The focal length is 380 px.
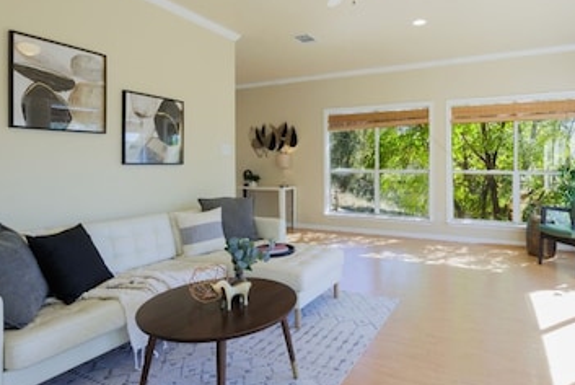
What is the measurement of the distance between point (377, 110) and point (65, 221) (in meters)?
4.53

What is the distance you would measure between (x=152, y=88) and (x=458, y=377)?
10.8 ft

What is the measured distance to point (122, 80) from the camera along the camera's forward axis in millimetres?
3310

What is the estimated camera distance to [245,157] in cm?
722

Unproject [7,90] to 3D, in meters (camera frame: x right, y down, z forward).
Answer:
(-1.79, -0.68, 2.63)

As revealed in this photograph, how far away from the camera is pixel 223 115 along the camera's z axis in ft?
14.2

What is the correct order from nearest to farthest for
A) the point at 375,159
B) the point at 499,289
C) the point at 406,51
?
the point at 499,289 → the point at 406,51 → the point at 375,159

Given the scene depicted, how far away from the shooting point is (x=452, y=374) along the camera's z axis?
2125 millimetres

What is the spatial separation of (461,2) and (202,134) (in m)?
2.89

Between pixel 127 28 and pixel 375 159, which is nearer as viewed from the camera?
pixel 127 28

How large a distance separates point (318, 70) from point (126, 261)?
423 cm

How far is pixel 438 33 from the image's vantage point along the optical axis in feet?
13.4

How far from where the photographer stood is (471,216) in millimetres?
5345

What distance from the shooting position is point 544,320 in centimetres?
270

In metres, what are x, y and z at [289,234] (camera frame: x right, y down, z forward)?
(0.09, 0.66, 6.38)

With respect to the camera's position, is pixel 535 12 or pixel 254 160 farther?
pixel 254 160

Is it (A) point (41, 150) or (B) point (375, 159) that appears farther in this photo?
(B) point (375, 159)

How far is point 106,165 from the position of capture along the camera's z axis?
3.26 meters

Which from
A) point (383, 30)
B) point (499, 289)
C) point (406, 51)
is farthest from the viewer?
point (406, 51)

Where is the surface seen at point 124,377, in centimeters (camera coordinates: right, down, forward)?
(-89, 103, 232)

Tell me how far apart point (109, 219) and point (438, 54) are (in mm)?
4450

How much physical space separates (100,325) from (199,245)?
1245 millimetres

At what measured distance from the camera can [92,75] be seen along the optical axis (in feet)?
10.1
